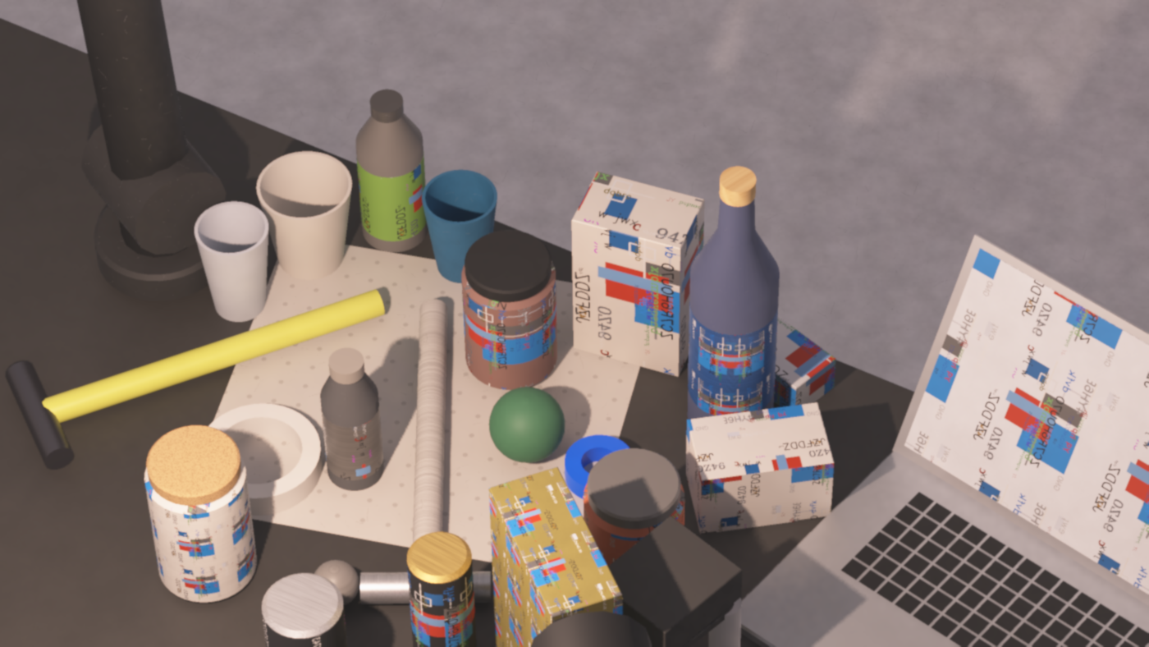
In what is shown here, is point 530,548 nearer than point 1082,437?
Yes

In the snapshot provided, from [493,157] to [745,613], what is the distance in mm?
1699

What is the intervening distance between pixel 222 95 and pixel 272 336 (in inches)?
60.74

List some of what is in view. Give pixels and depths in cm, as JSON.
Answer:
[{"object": "bottle", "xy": [391, 176], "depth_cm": 329.5}, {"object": "jar", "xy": [510, 309], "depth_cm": 317.0}]

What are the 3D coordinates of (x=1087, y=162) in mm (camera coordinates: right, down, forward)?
(657, -207, 4673)

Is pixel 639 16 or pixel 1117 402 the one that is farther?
pixel 639 16

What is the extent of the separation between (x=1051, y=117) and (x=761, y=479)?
68.32 inches

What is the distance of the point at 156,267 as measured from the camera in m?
3.313

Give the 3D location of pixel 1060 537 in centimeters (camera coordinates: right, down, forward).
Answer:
(41.5, 18.2, 310.9)

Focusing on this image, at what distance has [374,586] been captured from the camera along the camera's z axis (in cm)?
308.0

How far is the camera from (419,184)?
332.4cm

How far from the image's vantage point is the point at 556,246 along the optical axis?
11.066 ft

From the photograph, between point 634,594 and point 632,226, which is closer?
point 634,594

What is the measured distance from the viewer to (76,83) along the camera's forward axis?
3523mm

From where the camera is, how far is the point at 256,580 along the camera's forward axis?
3.117 metres

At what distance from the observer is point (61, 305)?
3.331 m

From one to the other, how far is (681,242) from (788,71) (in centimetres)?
167.6

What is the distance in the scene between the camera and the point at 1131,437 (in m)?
3.048
